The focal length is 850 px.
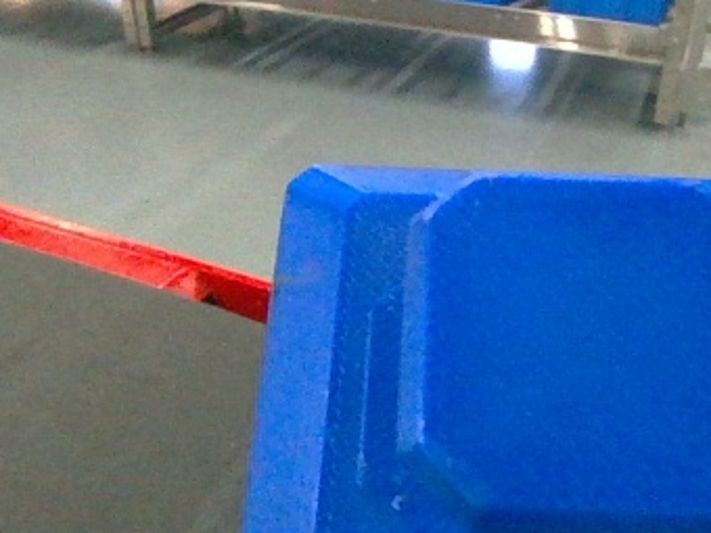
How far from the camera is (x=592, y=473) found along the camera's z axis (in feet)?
0.195

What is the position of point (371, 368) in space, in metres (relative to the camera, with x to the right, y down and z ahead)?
(0.001, 0.008, 0.066)

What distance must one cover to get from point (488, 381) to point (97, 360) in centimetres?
41.8

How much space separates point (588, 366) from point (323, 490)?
22 mm

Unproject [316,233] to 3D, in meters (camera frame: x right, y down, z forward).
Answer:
(-0.003, -0.003, 0.070)

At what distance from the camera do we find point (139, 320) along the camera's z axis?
0.481 metres

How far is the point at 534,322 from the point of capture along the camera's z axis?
6.3cm

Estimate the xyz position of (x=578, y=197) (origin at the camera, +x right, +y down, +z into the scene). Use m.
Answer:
(0.018, -0.006, 0.067)

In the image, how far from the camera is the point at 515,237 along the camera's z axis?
0.214 feet

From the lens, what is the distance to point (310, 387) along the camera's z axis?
0.216 feet

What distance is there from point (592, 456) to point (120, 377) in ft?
1.334

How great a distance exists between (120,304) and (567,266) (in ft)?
1.494

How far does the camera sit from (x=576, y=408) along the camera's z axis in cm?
6.1

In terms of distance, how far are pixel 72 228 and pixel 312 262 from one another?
0.544 m

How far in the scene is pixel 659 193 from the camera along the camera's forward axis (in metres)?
0.068

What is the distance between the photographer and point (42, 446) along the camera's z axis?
40.1cm

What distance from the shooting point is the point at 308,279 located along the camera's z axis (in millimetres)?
69
